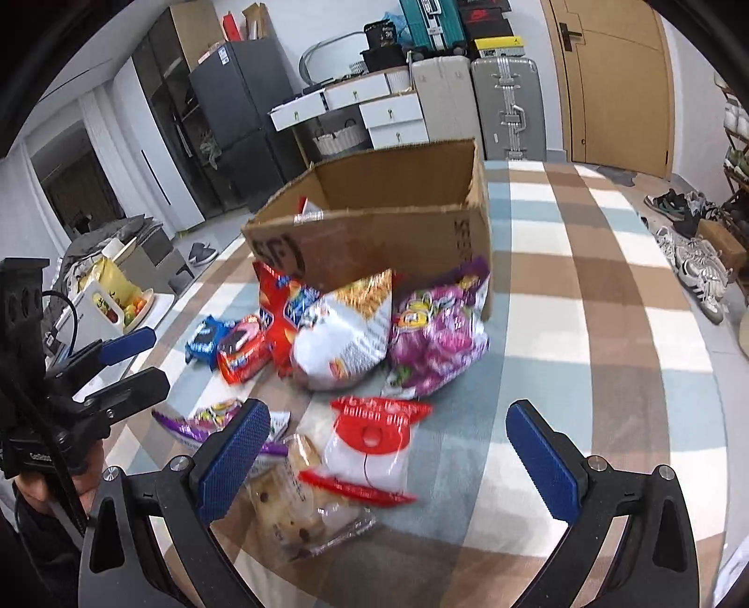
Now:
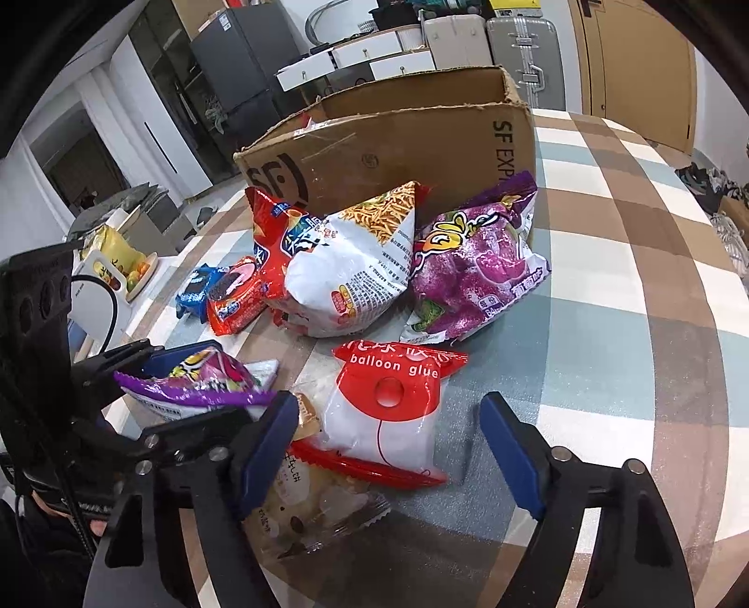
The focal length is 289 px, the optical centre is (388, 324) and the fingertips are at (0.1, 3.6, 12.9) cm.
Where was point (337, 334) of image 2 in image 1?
[331, 389]
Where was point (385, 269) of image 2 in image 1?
[369, 340]
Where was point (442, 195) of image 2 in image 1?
[415, 273]
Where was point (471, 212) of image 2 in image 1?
[436, 293]
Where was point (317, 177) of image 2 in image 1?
[313, 254]
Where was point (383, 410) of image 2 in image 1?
[368, 449]
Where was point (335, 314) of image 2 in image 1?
[332, 378]
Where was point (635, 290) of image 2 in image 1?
[581, 343]
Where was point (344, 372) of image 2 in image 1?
[339, 420]
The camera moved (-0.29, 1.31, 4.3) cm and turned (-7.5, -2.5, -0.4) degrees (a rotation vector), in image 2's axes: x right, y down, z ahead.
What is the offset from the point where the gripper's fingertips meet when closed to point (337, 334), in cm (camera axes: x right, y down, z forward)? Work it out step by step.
In image 1: (331, 389)
Lens distortion: too large to triangulate
Depth by eye ~ 14.9 cm
Right of the camera = (x - centre x) * depth / focal length = (337 - 388) * 14.9 / 289 = -2.6 cm
Down from the camera = (y - centre y) * depth / focal length = (334 - 324) * 14.9 / 289 = 0.5 cm
Offset = (right, down, depth) - fingertips = (-2.6, 0.5, 14.9) - (0.1, 3.6, 12.9) = (-2.7, -3.1, 2.0) cm
Between the fingers? no
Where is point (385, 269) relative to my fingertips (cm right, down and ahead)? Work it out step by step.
In image 1: (369, 340)
Lens distortion: small
Without the rotation = (369, 340) rotated by (7.5, 2.5, 0.4) degrees = (382, 302)
Shift in y = 302 - 269 = 33 px
Pixels from centre = 302 - 324 = -22 px
Depth = (focal length * move down - pixels from centre * move ahead) / shift = (289 * 1.31 - (-22) * 4.3) / 33 = (378.59 - (-94.6)) / 33 = 473.19 / 33 = 14.3 cm
Right of the camera = (x - centre x) * depth / focal length = (385 - 388) * 14.3 / 289 = -0.1 cm
Down from the camera = (y - centre y) * depth / focal length = (269 - 324) * 14.3 / 289 = -2.7 cm
Offset = (right, down, depth) - fingertips = (-0.1, -2.7, 14.3) - (0.1, 3.6, 12.9) = (-0.2, -6.3, 1.4) cm
Between the fingers? no
